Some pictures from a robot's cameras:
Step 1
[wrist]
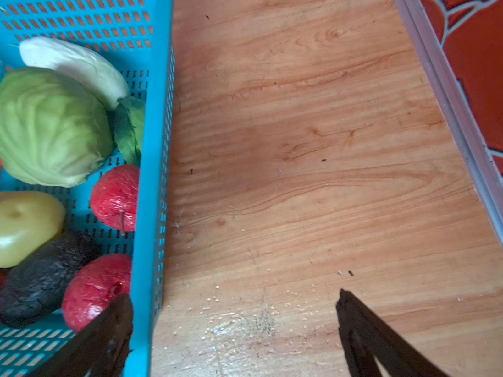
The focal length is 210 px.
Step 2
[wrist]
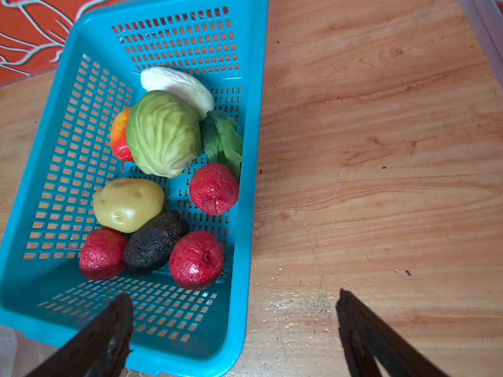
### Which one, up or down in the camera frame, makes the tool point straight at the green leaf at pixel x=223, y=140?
Move up in the image.

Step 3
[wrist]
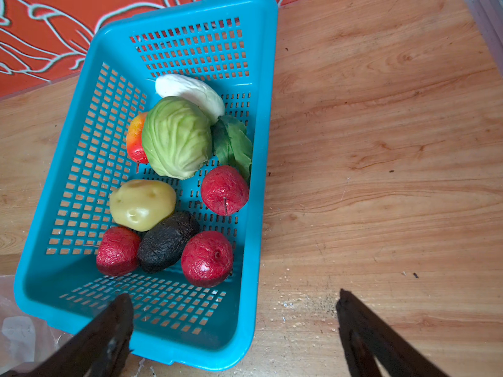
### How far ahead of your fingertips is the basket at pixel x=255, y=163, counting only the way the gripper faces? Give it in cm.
Roughly 11cm ahead of the tips.

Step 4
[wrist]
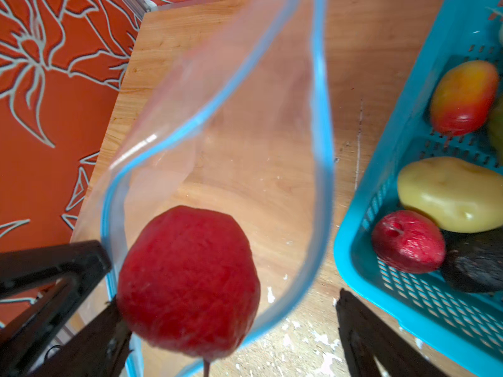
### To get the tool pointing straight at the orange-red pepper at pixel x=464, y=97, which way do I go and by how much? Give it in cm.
You'd go 24cm right and 6cm up.

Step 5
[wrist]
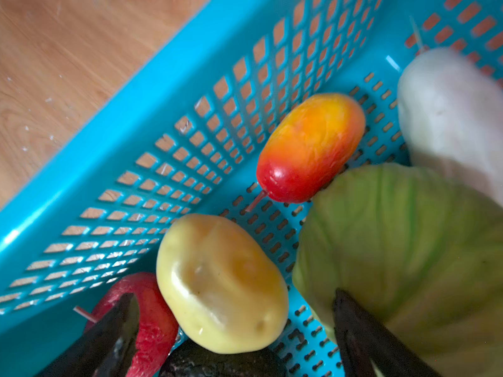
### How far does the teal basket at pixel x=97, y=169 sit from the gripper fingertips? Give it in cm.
I estimate 7cm.

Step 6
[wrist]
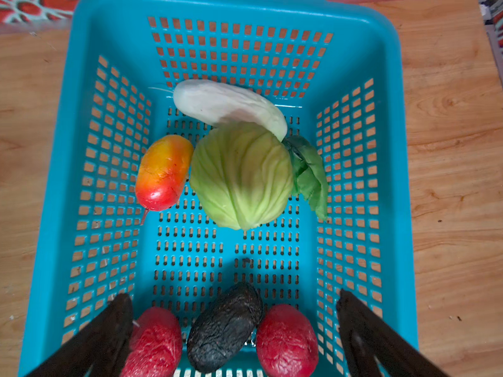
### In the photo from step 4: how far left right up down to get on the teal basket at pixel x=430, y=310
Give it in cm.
Needs 16cm right and 8cm down to point at the teal basket at pixel x=430, y=310.

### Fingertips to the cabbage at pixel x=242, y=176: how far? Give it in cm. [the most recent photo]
It measures 9cm.

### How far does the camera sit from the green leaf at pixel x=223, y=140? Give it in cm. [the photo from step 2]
About 27cm.

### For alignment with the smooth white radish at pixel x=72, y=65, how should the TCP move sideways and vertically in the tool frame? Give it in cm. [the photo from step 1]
Just 17cm left and 9cm up.

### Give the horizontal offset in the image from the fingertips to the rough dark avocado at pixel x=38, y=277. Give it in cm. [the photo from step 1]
16cm left, more or less.

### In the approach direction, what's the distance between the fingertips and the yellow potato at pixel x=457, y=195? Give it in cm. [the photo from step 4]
11cm more.

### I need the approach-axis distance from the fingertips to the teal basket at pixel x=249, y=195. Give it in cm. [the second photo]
9cm or so.

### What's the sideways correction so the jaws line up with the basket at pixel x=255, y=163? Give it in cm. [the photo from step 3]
I'd say 2cm right.

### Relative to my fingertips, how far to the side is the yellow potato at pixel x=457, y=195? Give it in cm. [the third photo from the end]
Probably 21cm right.

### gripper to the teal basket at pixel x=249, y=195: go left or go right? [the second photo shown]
The answer is right.

